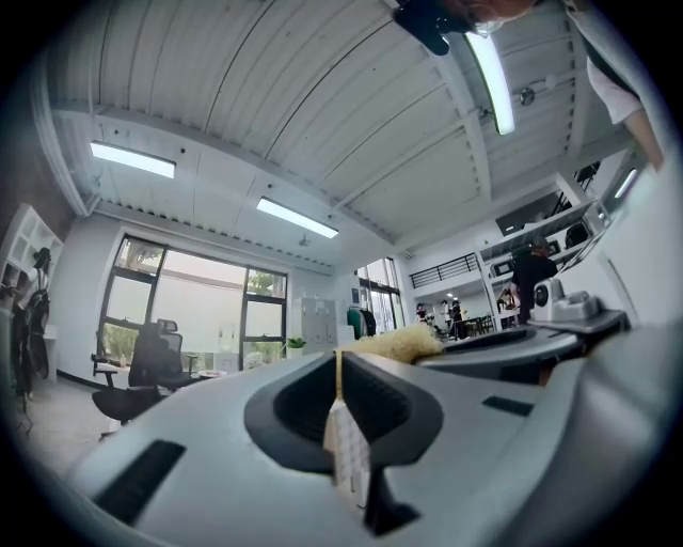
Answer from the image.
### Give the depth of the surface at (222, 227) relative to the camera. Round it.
2.5 m

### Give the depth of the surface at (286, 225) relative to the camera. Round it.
2.7 m

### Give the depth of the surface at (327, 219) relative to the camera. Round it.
2.6 m

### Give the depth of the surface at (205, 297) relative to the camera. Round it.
2.5 m

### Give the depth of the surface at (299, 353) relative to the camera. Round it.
1.0 m

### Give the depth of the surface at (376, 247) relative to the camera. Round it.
3.6 m

